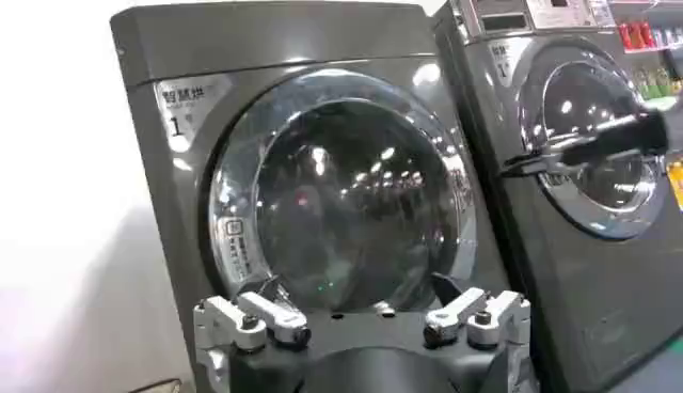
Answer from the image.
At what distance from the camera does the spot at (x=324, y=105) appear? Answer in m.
0.662 m.
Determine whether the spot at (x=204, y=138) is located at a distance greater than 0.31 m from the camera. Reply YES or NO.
YES
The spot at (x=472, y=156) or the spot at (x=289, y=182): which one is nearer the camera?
The spot at (x=289, y=182) sits closer.
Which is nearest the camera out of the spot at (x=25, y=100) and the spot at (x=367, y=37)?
The spot at (x=367, y=37) is closer.
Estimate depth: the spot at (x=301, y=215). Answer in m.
Roughly 0.684 m from the viewpoint.
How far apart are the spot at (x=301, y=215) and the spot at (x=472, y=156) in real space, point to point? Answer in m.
roughly 0.472 m
